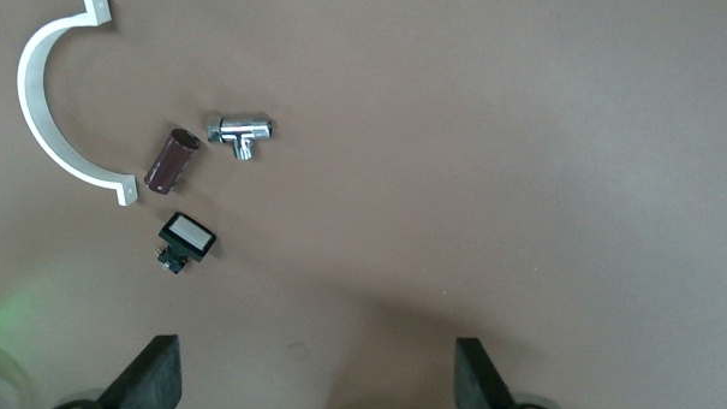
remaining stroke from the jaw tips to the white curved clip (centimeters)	29
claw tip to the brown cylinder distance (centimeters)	33
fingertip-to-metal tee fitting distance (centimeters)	30
